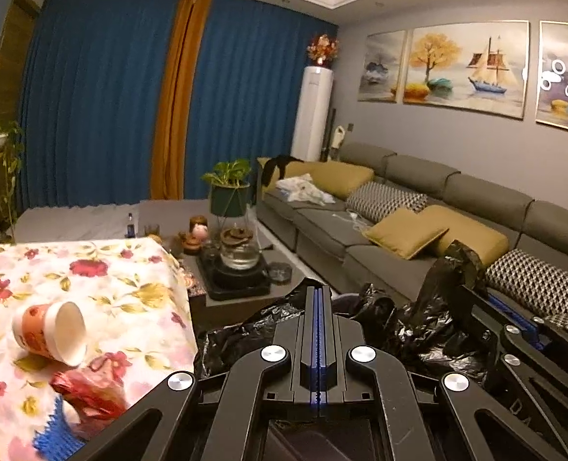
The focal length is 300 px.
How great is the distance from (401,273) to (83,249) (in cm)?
131.6

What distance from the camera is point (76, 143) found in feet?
7.87

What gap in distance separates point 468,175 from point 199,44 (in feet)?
9.32

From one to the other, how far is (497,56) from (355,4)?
1.65 meters

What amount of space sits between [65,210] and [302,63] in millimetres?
3121

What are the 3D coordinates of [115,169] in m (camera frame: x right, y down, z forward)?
(-1.773, -0.613, 2.697)

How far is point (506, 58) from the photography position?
1.39 metres

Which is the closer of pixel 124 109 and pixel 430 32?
pixel 430 32

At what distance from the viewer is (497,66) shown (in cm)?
148.1

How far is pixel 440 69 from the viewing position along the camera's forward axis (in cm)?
194.2

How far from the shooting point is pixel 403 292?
1.27 metres

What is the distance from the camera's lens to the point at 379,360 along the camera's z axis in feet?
0.24

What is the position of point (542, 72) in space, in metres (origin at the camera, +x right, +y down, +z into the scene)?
(1.653, -1.043, 1.167)

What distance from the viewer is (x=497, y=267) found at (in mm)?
1250

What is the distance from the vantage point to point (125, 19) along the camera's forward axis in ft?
7.03

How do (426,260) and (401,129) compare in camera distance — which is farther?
(401,129)

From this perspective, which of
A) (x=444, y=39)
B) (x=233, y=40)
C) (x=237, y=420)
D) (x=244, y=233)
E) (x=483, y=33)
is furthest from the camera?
(x=233, y=40)
